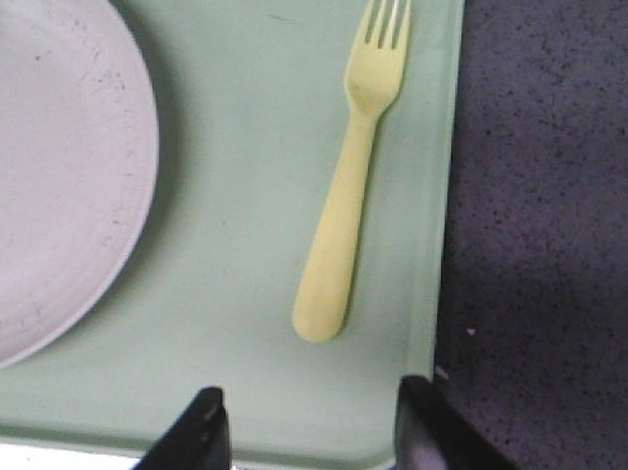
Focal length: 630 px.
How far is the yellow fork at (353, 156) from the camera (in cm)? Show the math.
Real size ≈ 15.7 cm
Opposite edges: (309, 339), (389, 9)
Size in the image = √((389 - 309)² + (339 - 9)²) = 340 px
Depth = focal length · real size / size in the image = 630 · 15.7 / 340 = 29.1 cm
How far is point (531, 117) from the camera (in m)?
0.29
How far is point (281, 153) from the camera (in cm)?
28.7
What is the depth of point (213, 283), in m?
0.28
